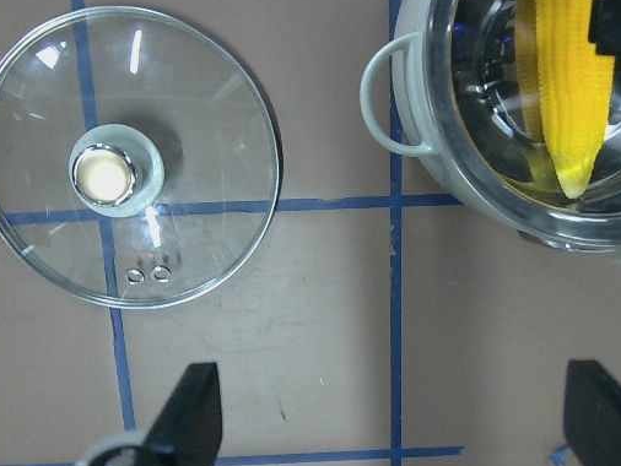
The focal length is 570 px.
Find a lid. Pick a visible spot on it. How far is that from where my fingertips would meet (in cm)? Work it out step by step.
Where the fingertips would meet: pixel (391, 375), depth ≈ 15.9 cm
Lid: pixel (128, 142), depth ≈ 41.5 cm
Ahead = object depth − fingertip depth = 41.5 − 15.9 = 25.6 cm
Right of the fingertips ≈ -17.2 cm
Down from the fingertips ≈ -10.6 cm
Distance = √(ahead² + right² + down²) = √(25.6² + (-17.2)² + (-10.6)²) = 32.6 cm
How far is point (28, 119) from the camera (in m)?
0.449
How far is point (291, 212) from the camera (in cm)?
47.4
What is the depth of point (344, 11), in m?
0.439
